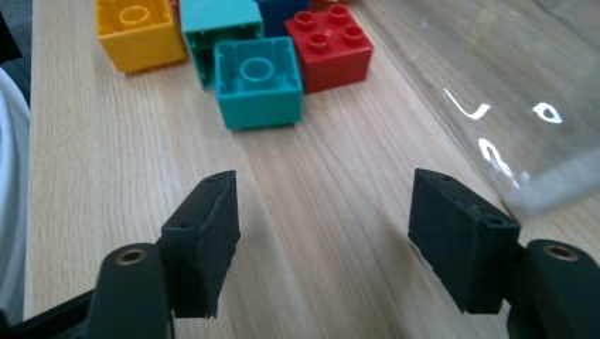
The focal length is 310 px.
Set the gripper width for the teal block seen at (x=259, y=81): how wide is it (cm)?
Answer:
3.2 centimetres
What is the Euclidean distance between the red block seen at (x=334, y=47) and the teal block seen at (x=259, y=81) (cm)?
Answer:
3.9 centimetres
